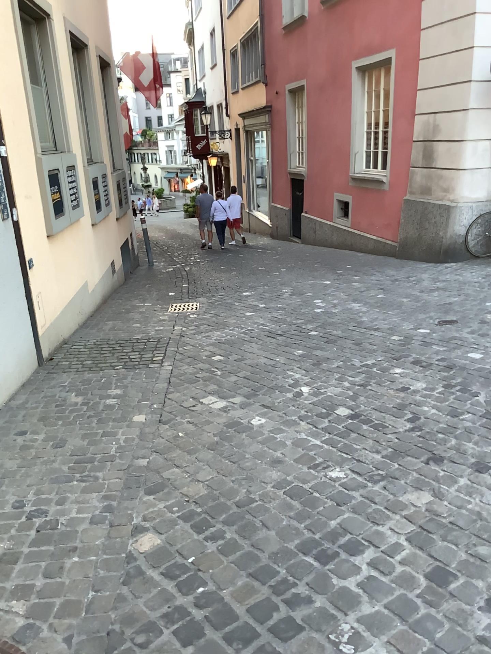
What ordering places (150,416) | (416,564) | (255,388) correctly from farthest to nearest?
(255,388) → (150,416) → (416,564)

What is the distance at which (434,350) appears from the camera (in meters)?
4.23

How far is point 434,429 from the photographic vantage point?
2975 mm

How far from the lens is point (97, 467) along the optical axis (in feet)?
9.12

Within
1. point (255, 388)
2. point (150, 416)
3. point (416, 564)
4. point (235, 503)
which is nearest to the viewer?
point (416, 564)

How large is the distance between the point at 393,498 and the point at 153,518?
1.03 m

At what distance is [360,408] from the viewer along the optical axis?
10.9ft

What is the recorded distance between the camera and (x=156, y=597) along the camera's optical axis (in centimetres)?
186

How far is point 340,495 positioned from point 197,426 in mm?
1110

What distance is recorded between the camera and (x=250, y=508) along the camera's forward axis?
7.68 ft

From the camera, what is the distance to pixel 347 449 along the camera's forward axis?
2807 mm

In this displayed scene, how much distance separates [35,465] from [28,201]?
8.40 ft

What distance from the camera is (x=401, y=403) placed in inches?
132

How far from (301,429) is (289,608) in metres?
1.37

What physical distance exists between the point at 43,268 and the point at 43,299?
11.0 inches

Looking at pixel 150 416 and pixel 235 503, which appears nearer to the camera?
pixel 235 503

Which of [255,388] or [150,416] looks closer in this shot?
[150,416]

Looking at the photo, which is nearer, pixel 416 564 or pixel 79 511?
pixel 416 564

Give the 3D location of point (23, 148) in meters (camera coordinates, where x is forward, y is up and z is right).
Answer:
(4.45, 1.41, -1.81)

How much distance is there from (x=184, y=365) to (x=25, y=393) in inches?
47.0

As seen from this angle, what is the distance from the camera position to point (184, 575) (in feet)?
6.44

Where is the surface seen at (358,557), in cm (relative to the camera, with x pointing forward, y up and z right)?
(198, -87, 41)

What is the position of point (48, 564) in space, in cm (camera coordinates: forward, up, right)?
(206, -93, -74)
